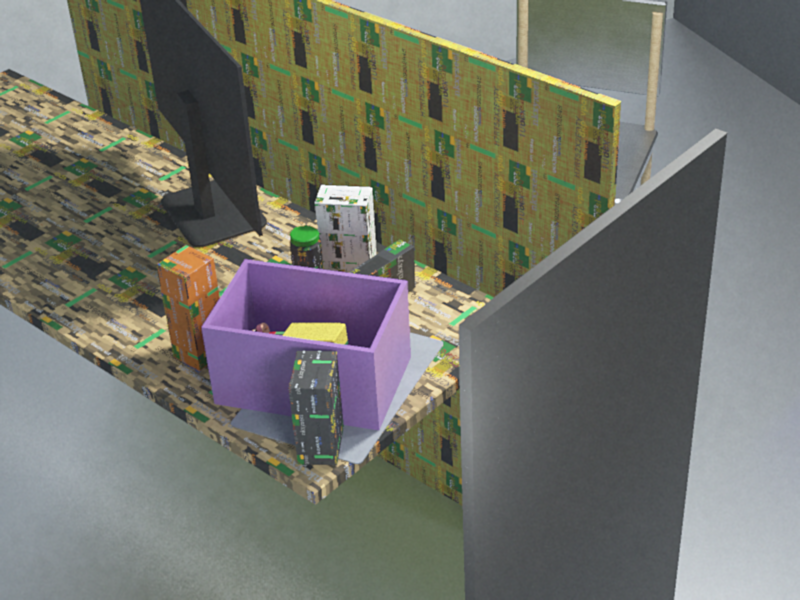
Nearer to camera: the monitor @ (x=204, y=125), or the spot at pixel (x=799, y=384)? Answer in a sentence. The monitor @ (x=204, y=125) sits closer.
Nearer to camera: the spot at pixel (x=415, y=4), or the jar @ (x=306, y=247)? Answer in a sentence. The jar @ (x=306, y=247) sits closer.
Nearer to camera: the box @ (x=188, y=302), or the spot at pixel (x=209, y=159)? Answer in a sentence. The box @ (x=188, y=302) sits closer.
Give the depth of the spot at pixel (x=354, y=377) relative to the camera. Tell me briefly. Close to 226 centimeters.
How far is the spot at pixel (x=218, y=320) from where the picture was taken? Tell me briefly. Around 234 centimeters.
